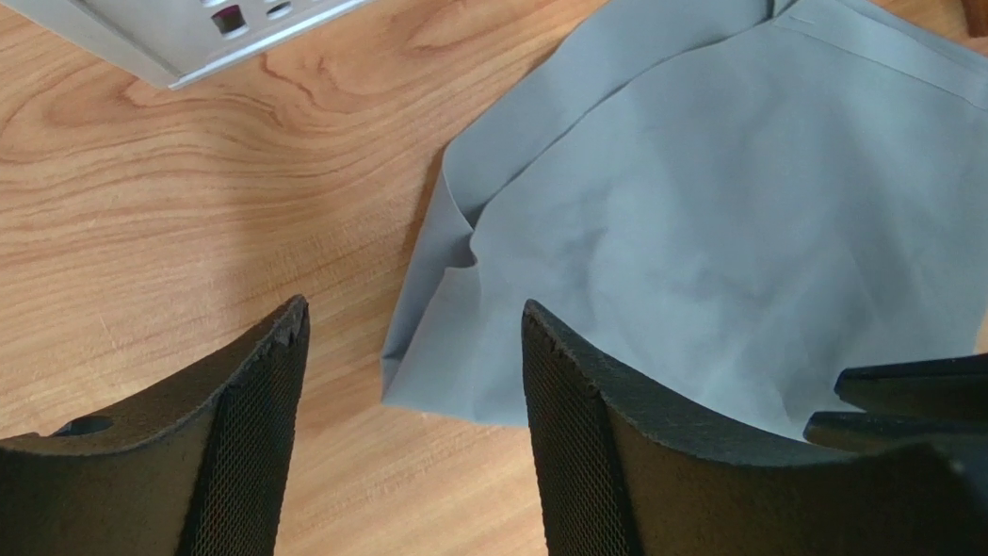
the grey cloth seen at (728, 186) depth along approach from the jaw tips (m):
0.068
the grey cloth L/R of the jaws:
right
